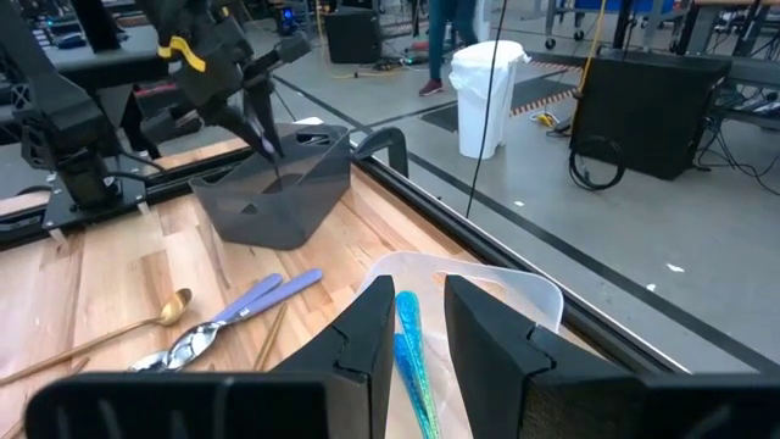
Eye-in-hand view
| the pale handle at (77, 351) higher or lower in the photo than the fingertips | lower |
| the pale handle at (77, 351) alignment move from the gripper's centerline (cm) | left: 30.0, down: 18.5 |
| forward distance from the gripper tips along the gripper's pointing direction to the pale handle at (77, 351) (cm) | 20.1 |
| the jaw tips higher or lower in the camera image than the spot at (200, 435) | higher |
